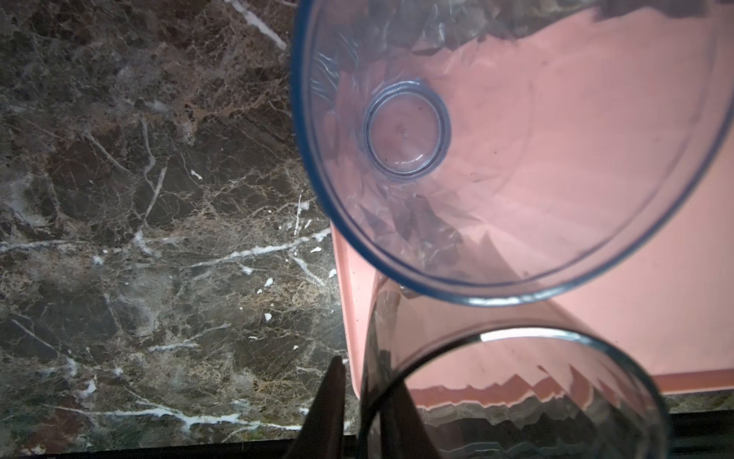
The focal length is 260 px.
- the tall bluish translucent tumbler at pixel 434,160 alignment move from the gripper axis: 0.056 m to the right and 0.042 m up
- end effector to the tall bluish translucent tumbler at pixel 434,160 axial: 0.122 m
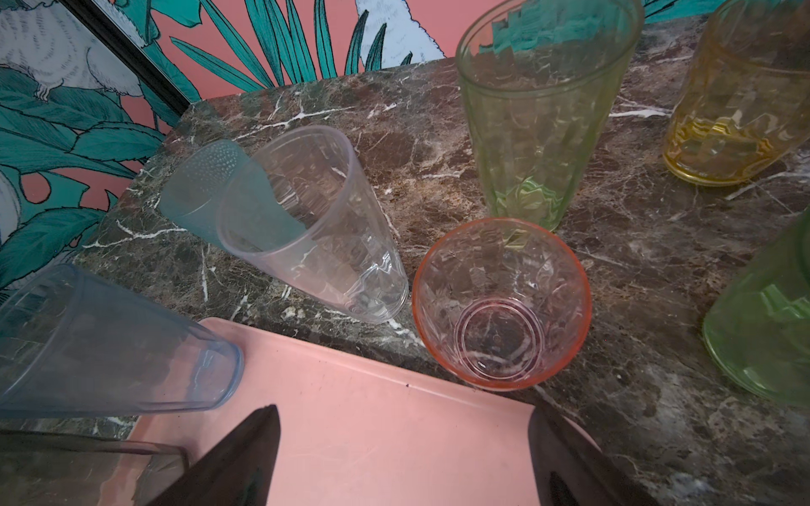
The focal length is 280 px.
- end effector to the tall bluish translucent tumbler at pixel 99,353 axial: 0.067 m
